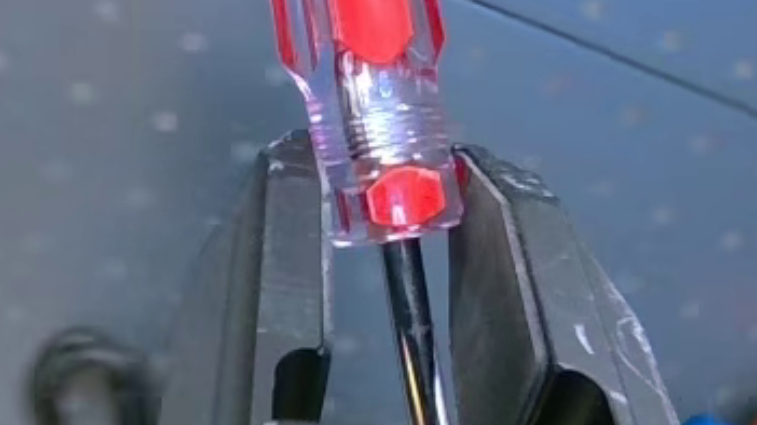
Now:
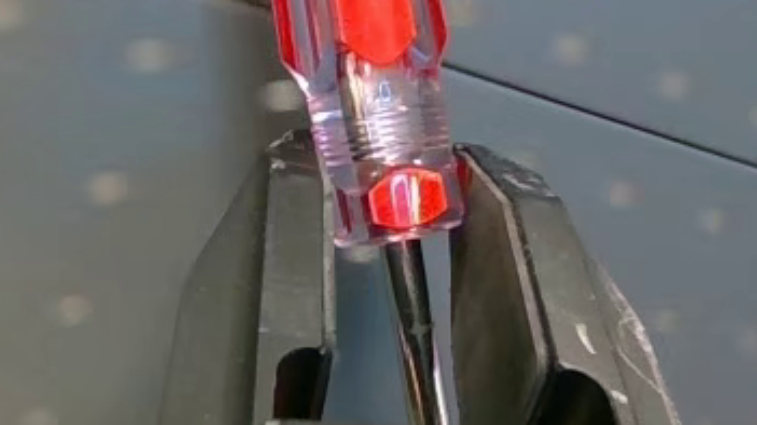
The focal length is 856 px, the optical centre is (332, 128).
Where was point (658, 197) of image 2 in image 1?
out of view
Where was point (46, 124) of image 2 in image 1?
[514, 88]
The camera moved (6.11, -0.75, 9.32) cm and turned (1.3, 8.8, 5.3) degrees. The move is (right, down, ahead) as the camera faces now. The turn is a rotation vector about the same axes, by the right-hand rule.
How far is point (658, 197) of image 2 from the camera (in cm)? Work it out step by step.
In image 1: out of view, so can't triangulate
Depth by eye ≈ 17.5 cm
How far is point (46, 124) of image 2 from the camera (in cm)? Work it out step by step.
In image 1: (514, 88)
Lens distortion: small
Corrected for the turn = (514, 88) rotated by (-1.3, -8.8, -5.3) degrees = (377, 98)
Disparity in x = 377 - 46 = 331 px
Pixels from centre = 377 - 332 = 45 px
Depth = (focal length * move right - pixels from centre * move ahead) / disparity = (856 * 6.11 - 45 * 9.32) / 331 = (5230.16 - 419.4) / 331 = 4810.76 / 331 = 14.5 cm
